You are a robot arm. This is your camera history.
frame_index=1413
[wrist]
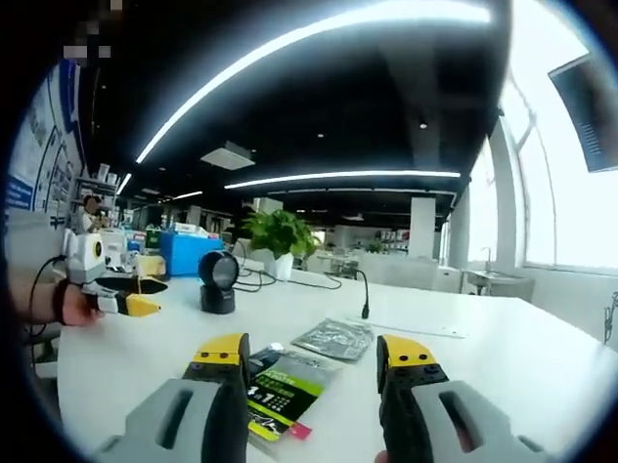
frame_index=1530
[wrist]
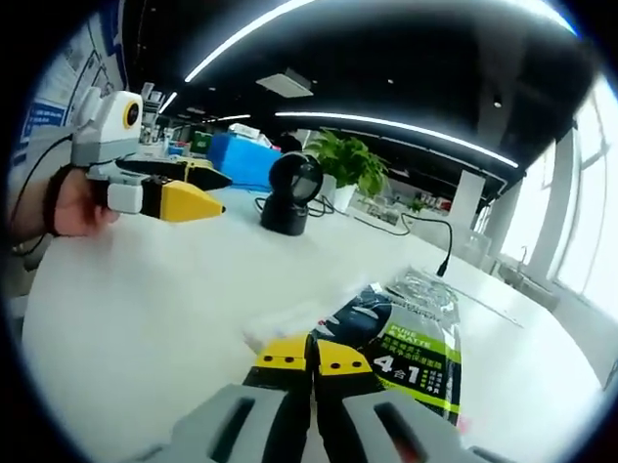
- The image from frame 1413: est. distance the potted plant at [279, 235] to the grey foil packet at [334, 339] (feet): 2.0
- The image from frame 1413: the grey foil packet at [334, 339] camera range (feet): 1.1
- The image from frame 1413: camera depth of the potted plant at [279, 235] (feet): 2.9
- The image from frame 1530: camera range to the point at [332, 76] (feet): 9.2
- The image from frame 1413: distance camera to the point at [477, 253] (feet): 8.1
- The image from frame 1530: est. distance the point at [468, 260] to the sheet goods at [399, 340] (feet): 3.2
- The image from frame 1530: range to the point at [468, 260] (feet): 2.6
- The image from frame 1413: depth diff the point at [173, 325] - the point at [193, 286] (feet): -0.9
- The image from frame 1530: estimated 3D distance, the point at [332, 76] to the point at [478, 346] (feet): 12.6
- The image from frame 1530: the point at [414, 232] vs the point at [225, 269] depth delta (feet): 2.7
